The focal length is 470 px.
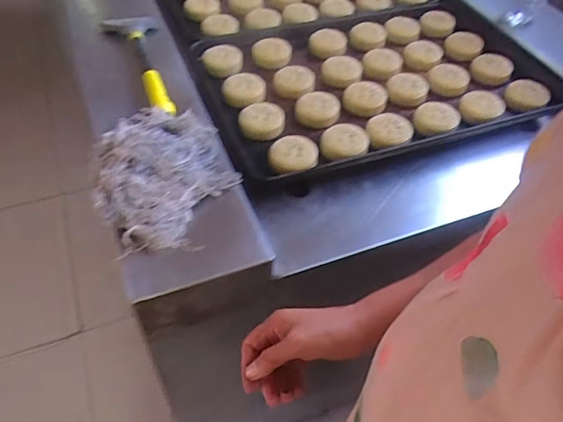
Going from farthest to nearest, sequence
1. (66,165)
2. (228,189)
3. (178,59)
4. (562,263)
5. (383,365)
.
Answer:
(66,165) → (178,59) → (228,189) → (383,365) → (562,263)

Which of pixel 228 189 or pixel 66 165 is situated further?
pixel 66 165

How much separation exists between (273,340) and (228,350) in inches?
9.96

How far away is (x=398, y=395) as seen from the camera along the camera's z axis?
1.007 ft

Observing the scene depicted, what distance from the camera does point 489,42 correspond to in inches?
39.28

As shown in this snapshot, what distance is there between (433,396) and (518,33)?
971 millimetres

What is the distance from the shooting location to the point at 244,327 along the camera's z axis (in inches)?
27.03

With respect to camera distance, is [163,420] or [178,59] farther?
[163,420]

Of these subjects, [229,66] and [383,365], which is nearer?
[383,365]

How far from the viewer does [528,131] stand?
2.839 feet

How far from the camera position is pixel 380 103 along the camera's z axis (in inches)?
32.82

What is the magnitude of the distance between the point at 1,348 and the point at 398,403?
4.655 ft

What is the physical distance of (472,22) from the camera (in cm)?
104.9

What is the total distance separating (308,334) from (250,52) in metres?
0.640

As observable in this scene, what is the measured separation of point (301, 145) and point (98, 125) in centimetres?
37.5

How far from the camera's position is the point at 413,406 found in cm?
29.1

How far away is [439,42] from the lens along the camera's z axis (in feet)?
3.242

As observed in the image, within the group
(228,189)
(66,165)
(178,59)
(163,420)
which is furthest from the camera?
(66,165)

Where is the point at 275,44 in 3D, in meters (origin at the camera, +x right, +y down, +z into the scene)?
(-0.011, -0.329, 0.928)

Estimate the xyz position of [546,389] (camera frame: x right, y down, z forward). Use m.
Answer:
(0.125, 0.085, 0.226)

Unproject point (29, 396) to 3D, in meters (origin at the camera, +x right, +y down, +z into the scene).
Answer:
(-0.660, 0.485, 1.237)

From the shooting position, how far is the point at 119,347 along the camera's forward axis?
1.372 meters

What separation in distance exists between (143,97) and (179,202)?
0.303 metres
